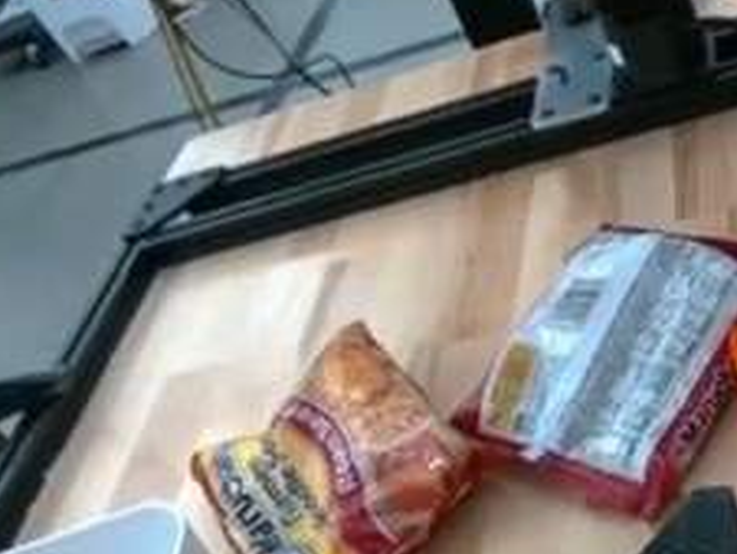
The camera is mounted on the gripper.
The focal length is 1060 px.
how far the point at (x=470, y=267) from the point at (x=355, y=460)
A. 1 inch
B. 6 inches
C. 4 inches
D. 2 inches
Answer: B
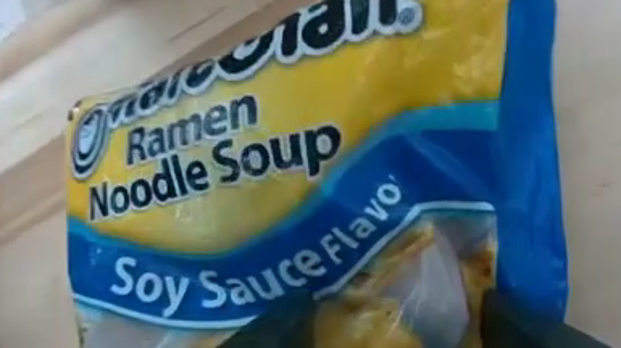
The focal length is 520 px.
how far the point at (x=350, y=4) from the point at (x=533, y=171)
No need to be exact.
Answer: 2 inches
